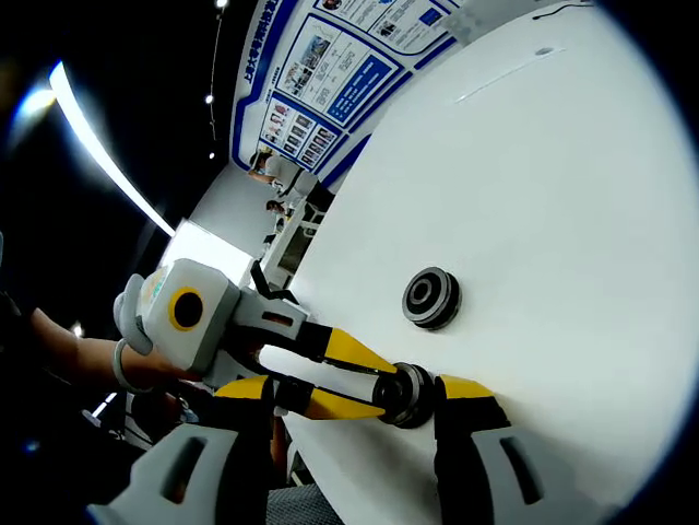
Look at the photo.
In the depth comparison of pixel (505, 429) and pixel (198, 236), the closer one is pixel (505, 429).
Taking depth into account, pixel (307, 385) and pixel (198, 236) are 175.0 in apart.
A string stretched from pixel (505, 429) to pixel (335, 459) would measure 6.4 in.
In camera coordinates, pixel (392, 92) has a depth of 68.1 in.
